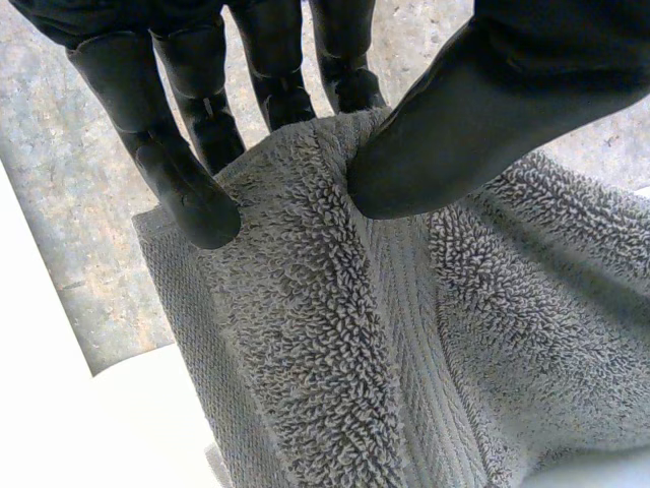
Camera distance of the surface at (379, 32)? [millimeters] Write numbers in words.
Six hundred twenty-nine millimetres
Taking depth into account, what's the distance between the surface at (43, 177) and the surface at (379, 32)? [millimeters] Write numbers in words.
Five hundred forty-nine millimetres
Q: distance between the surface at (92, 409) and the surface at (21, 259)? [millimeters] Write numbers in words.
Two hundred thirty millimetres
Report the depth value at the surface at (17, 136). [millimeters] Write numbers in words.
Five hundred fifty-one millimetres
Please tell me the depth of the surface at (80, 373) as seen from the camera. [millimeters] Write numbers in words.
Five hundred eighty-five millimetres
